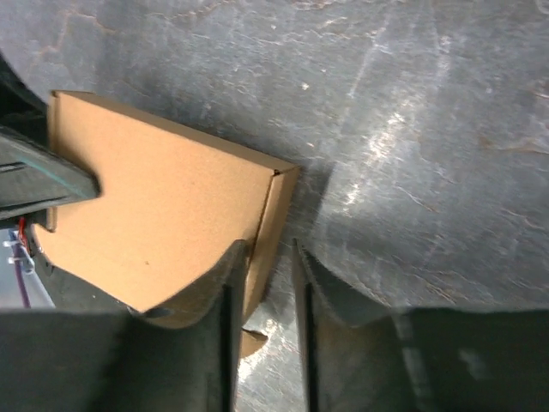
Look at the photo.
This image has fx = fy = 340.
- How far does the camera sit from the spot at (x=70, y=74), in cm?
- 29 cm
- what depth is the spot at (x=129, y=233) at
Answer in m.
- 0.18 m
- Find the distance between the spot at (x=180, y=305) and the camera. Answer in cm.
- 8 cm
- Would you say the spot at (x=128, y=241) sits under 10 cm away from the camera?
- no
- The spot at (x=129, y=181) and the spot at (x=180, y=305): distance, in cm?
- 11 cm
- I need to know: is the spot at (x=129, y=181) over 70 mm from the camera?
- yes
